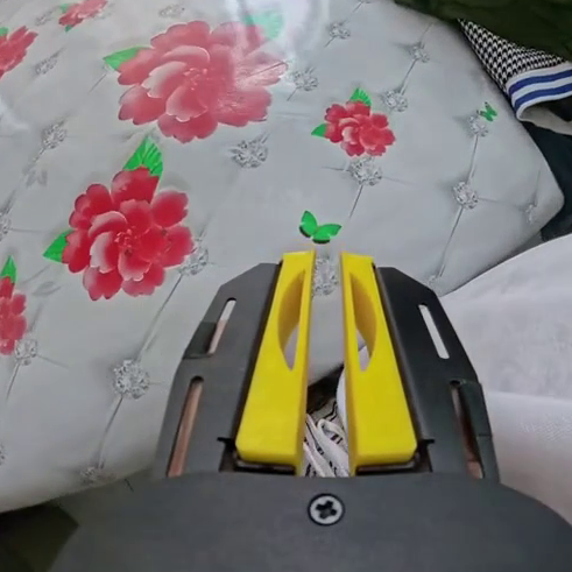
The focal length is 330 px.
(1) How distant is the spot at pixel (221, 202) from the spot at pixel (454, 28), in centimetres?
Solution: 50.3
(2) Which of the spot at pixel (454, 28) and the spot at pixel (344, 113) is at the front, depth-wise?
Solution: spot at pixel (344, 113)
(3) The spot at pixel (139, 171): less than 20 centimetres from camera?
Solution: no
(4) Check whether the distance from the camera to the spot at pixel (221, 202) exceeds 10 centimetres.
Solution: yes
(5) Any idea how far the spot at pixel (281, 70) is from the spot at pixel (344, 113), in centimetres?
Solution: 9.8
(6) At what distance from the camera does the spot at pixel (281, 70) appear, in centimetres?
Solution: 34.7
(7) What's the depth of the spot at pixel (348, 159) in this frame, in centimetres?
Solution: 33.0
